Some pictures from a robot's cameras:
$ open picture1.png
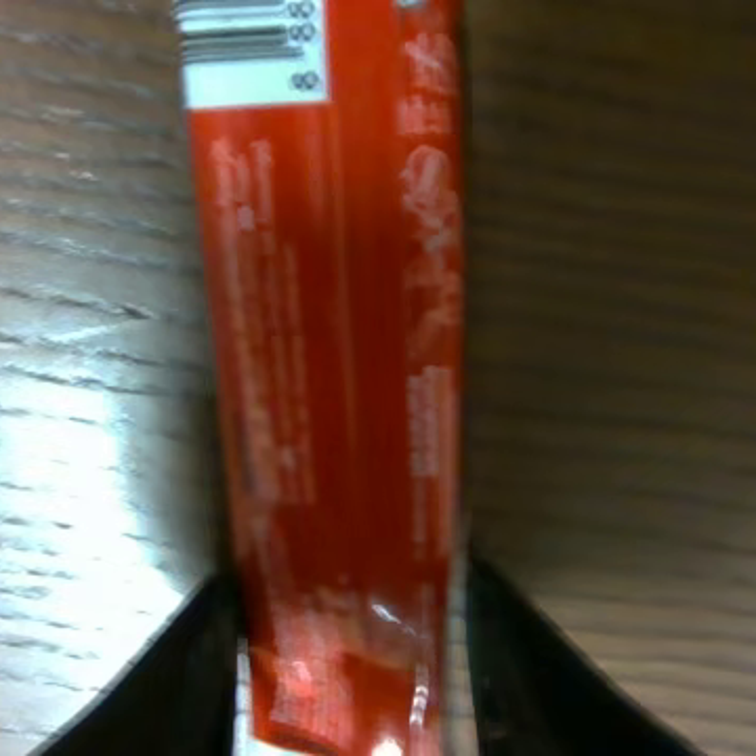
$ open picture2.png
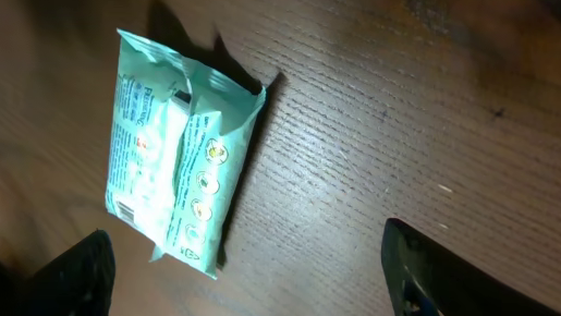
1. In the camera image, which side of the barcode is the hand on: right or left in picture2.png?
right
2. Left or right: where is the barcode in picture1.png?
left
